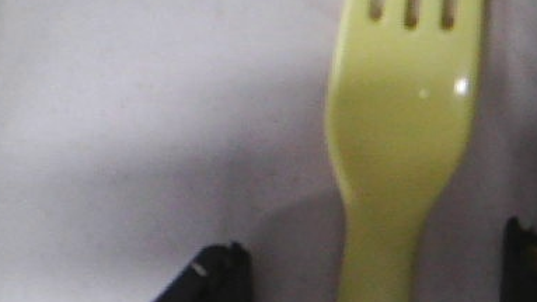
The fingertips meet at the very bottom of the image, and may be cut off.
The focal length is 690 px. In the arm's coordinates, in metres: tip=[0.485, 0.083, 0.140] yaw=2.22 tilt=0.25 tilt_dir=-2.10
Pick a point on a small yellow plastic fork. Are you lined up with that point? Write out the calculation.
Small yellow plastic fork: at (405, 66)
Going straight down, the gripper lands at: (379, 278)
Offset right in the image ≈ 0.005 m
Offset up in the image ≈ 0.038 m
Image right, in the arm's axes = (cos(yaw), sin(yaw)) = (cos(2.22), sin(2.22)) = (-0.605, 0.797)
Image up, in the arm's axes = (-sin(yaw), cos(yaw)) = (-0.797, -0.605)
Move = offset right * image right + offset up * image up = 0.005 * (-0.605, 0.797) + 0.038 * (-0.797, -0.605) = (-0.033, -0.019) m
New position = tip + move = (0.485, 0.083) + (-0.033, -0.019) = (0.452, 0.064) m
Distance to move = sqrt((-0.033)^2 + (-0.019)^2) = 0.038 m
Lined up (within 0.02 m)? 0.038 >= 0.02, so no
